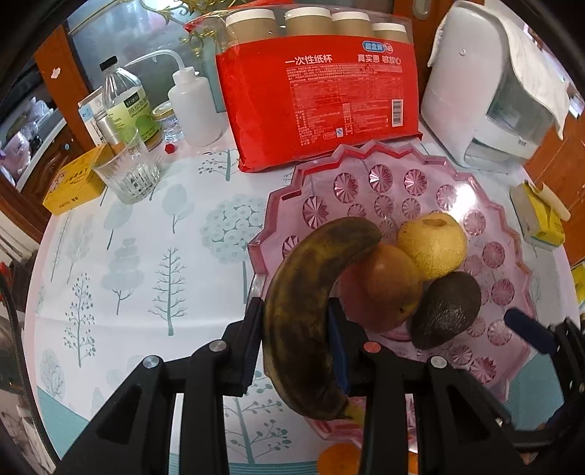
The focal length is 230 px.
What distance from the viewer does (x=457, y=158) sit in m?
0.275

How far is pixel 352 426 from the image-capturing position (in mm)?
99

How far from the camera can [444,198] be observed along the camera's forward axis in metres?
0.205

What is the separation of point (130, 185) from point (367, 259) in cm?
30.5

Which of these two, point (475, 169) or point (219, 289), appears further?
point (475, 169)

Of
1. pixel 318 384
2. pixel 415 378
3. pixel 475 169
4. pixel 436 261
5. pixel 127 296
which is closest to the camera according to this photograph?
pixel 415 378

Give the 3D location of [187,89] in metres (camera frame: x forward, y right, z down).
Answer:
(0.223, -0.140, -0.213)

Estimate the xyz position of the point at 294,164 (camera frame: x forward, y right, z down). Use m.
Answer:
(0.276, 0.004, -0.107)

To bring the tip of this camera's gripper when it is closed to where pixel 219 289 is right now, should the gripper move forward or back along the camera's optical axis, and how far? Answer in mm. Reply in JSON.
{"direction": "forward", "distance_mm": 78}

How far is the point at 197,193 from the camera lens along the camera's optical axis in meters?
0.265

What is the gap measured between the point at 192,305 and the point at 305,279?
14.5 centimetres

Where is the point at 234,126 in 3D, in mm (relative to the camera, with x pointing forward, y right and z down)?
(219, -63, -135)

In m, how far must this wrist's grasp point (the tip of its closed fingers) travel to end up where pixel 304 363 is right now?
0.042

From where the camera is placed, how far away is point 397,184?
0.215 m

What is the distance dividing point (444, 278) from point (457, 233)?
40 mm

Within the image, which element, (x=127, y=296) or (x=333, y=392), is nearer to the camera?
(x=333, y=392)

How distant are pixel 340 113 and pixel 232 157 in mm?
158

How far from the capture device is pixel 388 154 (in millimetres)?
202

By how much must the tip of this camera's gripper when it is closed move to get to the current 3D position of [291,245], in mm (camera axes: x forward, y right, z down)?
(42, 1, -37)

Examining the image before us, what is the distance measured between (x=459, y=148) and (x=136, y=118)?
0.518 m

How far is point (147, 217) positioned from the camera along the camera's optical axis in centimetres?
25.1

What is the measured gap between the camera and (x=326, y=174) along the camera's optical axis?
0.194 m

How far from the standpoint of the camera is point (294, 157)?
249 mm

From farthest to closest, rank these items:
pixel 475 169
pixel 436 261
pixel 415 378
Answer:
pixel 475 169 → pixel 436 261 → pixel 415 378

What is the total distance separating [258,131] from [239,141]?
0.026m

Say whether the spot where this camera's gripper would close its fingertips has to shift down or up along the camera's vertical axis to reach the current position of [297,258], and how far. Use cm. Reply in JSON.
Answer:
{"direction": "up", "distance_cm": 2.9}
